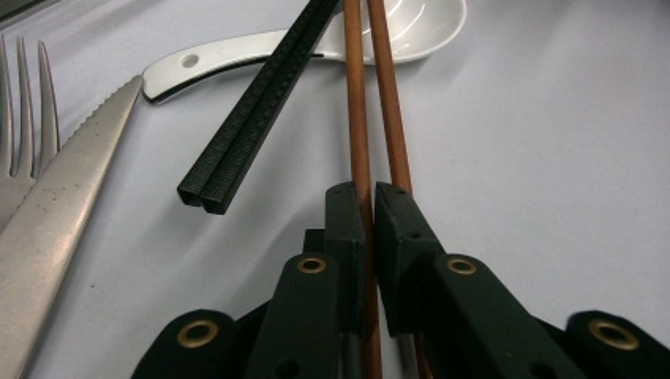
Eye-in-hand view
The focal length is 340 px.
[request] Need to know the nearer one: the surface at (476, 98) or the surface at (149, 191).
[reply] surface at (149, 191)
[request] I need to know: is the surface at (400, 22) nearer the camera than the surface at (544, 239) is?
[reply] Nope.
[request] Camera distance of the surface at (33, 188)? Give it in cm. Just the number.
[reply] 10.0
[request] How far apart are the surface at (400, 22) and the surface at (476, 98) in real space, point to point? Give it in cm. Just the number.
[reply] 4.8
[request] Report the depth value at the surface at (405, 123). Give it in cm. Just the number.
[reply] 14.0
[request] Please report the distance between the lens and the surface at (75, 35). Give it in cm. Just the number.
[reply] 13.8
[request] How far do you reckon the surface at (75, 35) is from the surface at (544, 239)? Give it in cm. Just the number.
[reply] 19.9
